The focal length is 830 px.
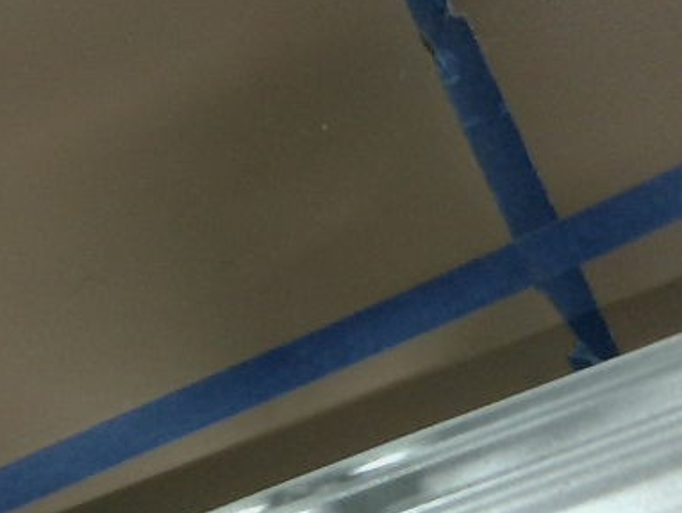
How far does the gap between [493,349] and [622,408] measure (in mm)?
27

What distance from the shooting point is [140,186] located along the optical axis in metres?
0.182

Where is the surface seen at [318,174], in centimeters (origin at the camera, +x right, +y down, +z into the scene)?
(-0.5, -1.8, 17.9)

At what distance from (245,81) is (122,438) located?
83 mm

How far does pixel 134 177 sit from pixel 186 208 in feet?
0.045

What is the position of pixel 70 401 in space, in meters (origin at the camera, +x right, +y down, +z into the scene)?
(-0.060, 0.032, 0.181)

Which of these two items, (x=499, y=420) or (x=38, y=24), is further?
(x=38, y=24)

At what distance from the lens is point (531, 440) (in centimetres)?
17.1

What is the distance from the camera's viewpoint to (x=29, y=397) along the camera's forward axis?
0.182 m

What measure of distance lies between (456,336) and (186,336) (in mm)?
58

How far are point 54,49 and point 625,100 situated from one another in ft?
0.405

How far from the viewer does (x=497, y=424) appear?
0.543 ft

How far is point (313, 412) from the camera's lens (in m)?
0.177

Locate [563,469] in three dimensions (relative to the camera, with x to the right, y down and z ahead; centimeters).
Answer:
(4.5, 4.3, 17.1)

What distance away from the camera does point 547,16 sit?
0.580ft

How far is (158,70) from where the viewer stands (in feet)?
0.598

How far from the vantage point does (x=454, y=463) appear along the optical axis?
0.172 meters

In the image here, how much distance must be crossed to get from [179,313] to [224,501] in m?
0.042

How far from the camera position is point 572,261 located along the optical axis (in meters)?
0.174
